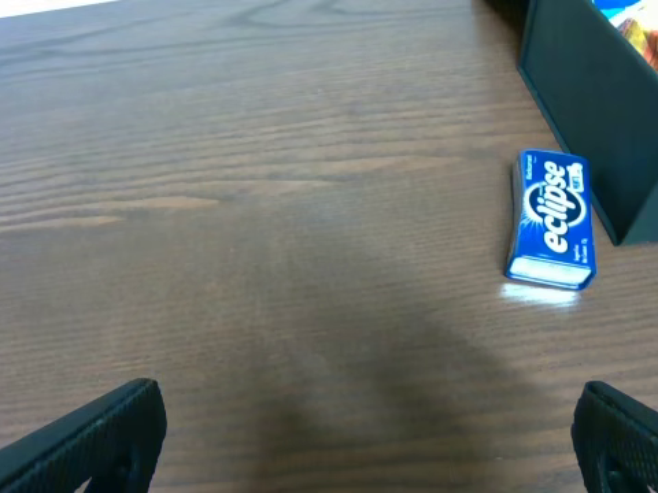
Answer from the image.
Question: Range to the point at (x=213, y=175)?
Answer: roughly 303 millimetres

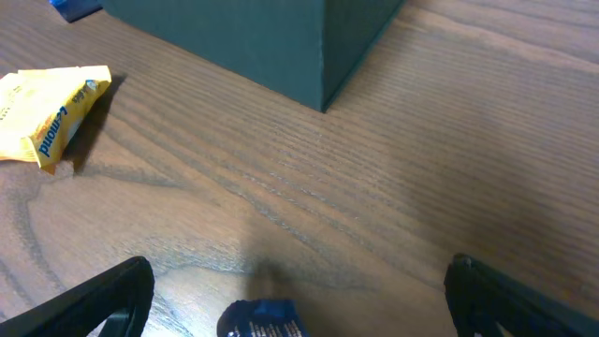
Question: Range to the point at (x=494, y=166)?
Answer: roughly 164 millimetres

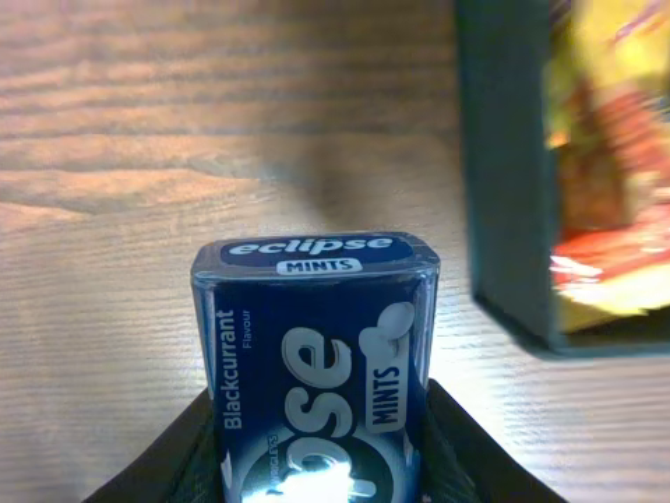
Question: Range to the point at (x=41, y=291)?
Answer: roughly 212 millimetres

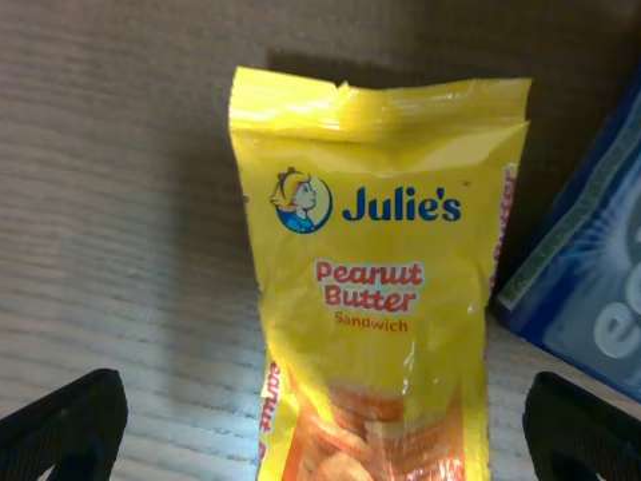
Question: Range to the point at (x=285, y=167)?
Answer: roughly 91 millimetres

